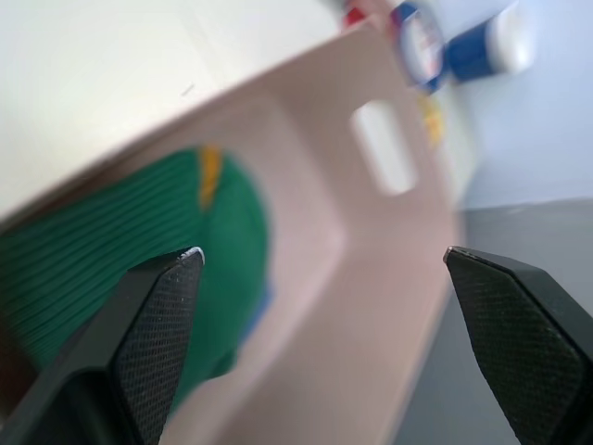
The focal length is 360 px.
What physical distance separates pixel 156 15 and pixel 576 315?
0.237 metres

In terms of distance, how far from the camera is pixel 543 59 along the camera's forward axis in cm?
47.3

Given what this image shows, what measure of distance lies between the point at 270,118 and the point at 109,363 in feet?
0.729

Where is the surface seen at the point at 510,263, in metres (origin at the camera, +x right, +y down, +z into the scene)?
(0.047, 0.009, 0.080)

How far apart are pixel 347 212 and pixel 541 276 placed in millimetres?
229

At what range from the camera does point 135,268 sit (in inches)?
3.08

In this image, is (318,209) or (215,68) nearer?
(215,68)

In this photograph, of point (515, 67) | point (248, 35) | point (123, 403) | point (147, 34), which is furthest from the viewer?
point (515, 67)

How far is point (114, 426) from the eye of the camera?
58 mm

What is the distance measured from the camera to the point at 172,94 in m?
0.208

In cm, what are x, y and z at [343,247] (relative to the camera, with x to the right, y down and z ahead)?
(3.8, 2.1, 30.0)

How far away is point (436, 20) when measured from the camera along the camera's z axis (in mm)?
504

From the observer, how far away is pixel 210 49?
0.232 metres

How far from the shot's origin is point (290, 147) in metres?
0.270

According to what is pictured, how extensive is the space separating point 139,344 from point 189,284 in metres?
0.030

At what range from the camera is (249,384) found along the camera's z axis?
0.228 meters

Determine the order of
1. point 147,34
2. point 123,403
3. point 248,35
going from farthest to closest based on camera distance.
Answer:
point 248,35 > point 147,34 > point 123,403

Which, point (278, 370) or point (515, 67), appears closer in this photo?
point (278, 370)

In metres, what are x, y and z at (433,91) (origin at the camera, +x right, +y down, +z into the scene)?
(0.181, -0.174, 0.477)

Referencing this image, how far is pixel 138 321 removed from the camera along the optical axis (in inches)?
2.46

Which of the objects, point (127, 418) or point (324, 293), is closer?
point (127, 418)

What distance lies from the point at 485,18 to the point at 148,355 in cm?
57.8

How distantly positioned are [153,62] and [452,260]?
0.190 meters
